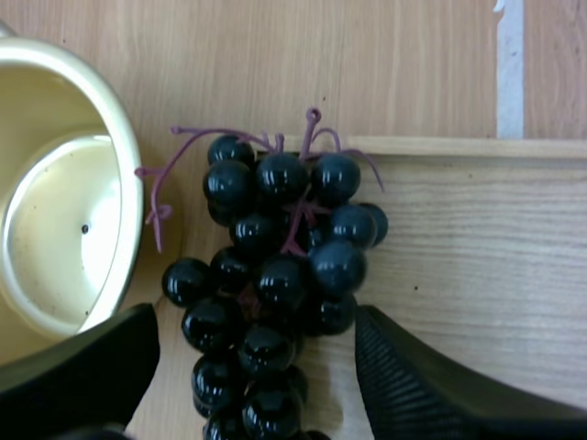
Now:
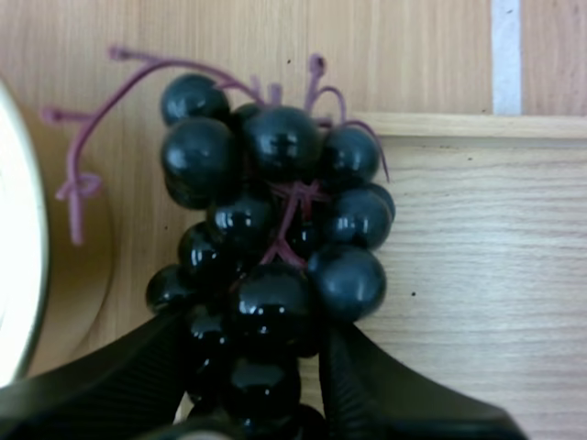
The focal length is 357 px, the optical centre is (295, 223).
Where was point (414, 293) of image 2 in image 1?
[416, 287]
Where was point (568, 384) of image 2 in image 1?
[561, 382]
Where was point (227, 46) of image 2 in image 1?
[277, 87]
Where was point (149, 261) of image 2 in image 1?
[208, 250]
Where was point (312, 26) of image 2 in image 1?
[344, 70]
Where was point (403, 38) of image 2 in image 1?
[418, 77]
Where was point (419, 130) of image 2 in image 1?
[420, 151]
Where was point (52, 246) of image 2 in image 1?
[145, 220]
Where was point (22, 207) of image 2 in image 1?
[130, 193]
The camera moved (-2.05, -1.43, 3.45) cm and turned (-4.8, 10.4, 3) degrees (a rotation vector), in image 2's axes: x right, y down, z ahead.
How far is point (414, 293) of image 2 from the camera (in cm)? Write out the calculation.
Match in image 1: (416, 287)
Lens distortion: small
Corrected for the turn = (416, 287) rotated by (4.8, -10.4, -3) degrees = (349, 250)
Disparity in x = 349 - 414 = -65 px
Pixels from centre = 349 - 295 = 54 px
Depth = (focal length * move right - pixels from centre * move ahead) / disparity = (357 * (-2.05) - 54 * 3.45) / (-65) = (-731.85 - 186.3) / (-65) = -918.15 / (-65) = 14.1 cm
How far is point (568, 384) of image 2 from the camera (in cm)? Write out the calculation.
Match in image 1: (561, 382)
Lens distortion: small
Corrected for the turn = (561, 382) rotated by (4.8, -10.4, -3) degrees = (471, 322)
Disparity in x = 471 - 568 = -97 px
Pixels from centre = 471 - 295 = 176 px
Depth = (focal length * move right - pixels from centre * move ahead) / disparity = (357 * (-2.05) - 176 * 3.45) / (-97) = (-731.85 - 607.2) / (-97) = -1339.05 / (-97) = 13.8 cm
